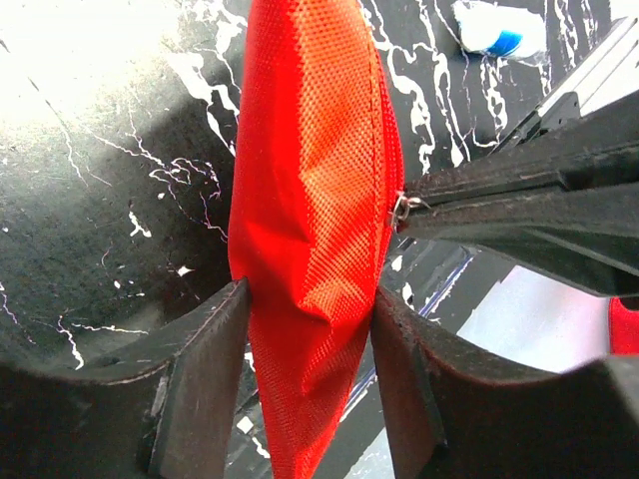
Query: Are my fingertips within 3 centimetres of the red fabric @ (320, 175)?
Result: nope
